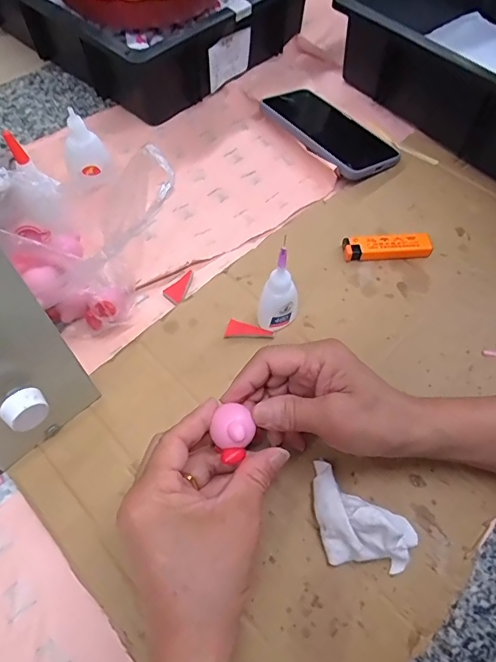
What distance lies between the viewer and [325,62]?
2.017 feet

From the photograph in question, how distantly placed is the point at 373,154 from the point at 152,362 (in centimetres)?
31.9

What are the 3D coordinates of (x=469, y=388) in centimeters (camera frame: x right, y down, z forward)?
(17.7, 4.6, 36.5)

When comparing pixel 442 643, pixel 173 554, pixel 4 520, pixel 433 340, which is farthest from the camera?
pixel 433 340

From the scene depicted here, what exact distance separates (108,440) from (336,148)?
14.48 inches

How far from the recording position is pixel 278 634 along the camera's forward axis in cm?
27.8

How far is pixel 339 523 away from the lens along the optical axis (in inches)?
11.61

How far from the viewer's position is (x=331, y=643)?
0.276 m

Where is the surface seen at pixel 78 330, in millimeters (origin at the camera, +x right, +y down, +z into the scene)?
(-144, -1, 388)

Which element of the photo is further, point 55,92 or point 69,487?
point 55,92

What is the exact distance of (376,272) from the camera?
1.394ft

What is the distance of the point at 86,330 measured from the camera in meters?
0.390

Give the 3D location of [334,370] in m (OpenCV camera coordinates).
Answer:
(0.053, 0.024, 0.282)

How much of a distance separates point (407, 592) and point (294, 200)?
35.8cm

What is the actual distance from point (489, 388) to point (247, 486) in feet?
0.726

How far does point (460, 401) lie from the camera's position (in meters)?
0.314

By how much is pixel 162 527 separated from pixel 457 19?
786 mm

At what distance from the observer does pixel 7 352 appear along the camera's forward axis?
26.9cm

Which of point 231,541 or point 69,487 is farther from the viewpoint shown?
point 69,487

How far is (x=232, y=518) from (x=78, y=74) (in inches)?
24.28

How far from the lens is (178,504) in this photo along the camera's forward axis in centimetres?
24.0

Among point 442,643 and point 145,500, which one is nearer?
point 145,500

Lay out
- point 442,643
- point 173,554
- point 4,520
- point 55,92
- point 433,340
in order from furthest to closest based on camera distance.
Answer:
point 55,92
point 433,340
point 4,520
point 442,643
point 173,554
